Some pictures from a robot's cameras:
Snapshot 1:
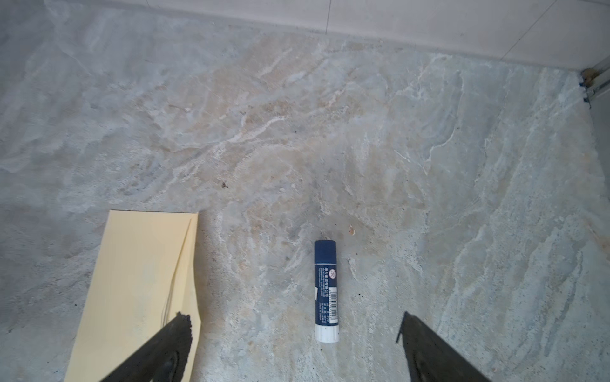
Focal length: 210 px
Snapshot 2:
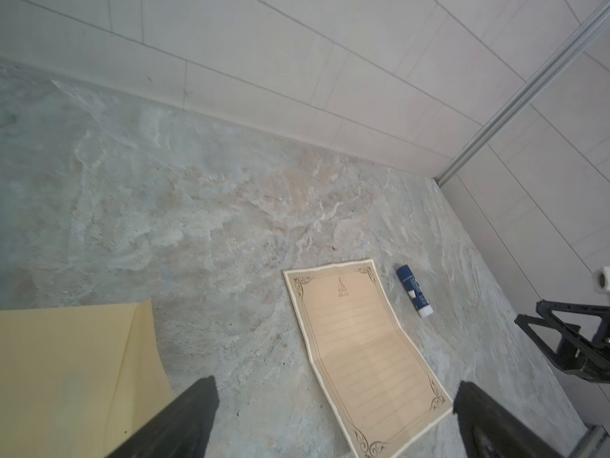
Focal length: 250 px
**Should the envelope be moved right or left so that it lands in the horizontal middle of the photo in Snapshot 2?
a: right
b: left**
a

